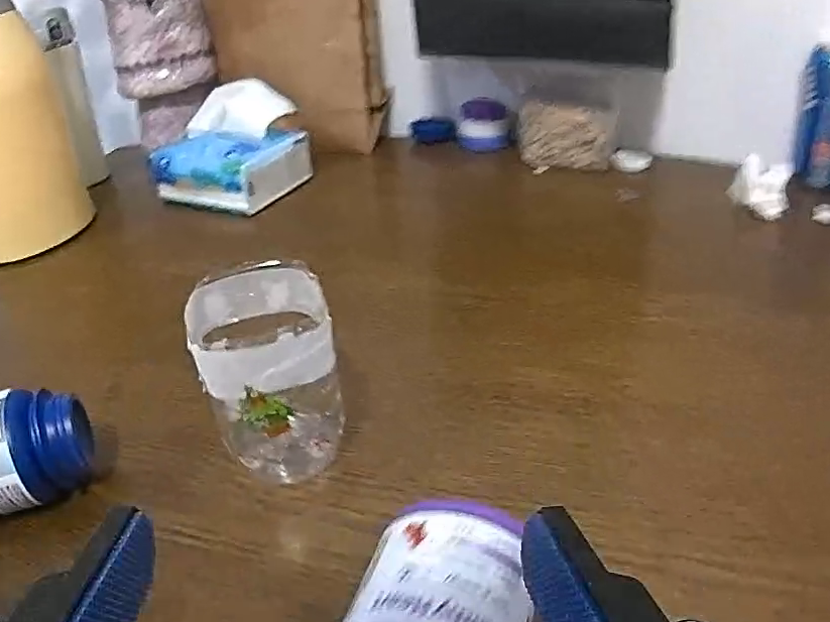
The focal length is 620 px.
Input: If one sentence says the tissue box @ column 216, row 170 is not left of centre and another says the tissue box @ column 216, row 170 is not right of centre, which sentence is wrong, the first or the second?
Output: the first
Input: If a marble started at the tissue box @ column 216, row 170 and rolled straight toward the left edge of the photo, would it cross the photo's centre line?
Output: no
